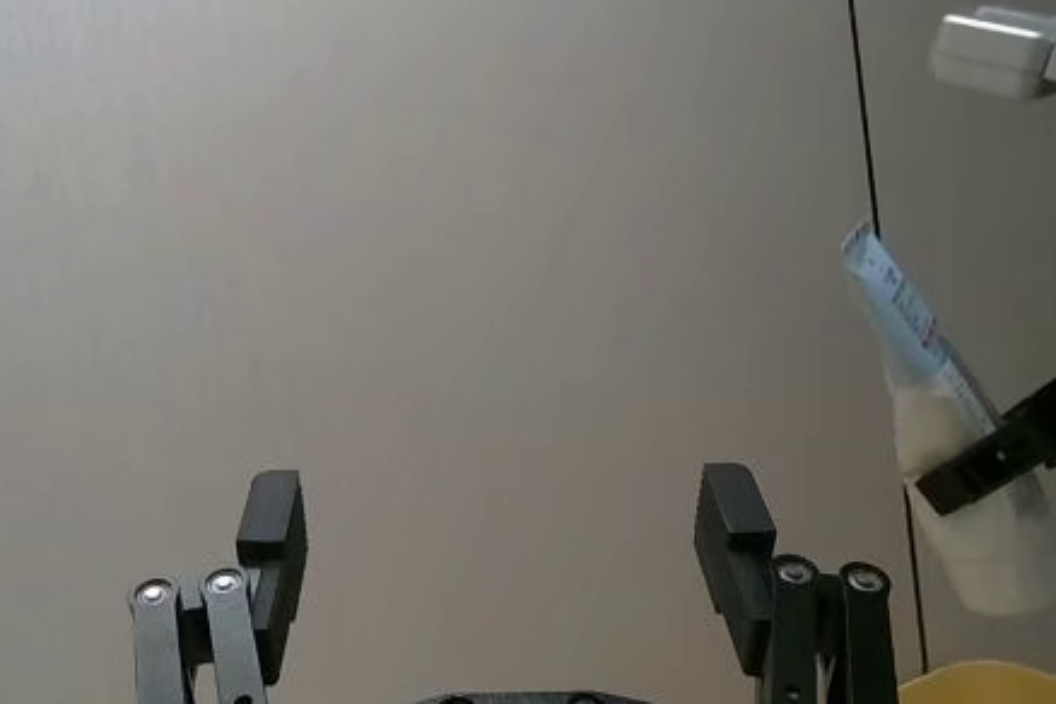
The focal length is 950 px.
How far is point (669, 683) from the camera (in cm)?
50.7
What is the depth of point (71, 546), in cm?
38.5
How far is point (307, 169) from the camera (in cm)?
42.4
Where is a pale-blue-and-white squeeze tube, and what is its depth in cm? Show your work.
Position in the image: (999, 543)
Edge pixels: (896, 449), (984, 398)
Size in pixels = sqrt((984 - 896)**2 + (449 - 398)**2) = 102 px
Real size ~ 3.9 cm
Distance from the camera = focal length * real size / size in pixels = 950 * 3.9 / 102 = 36.3 cm
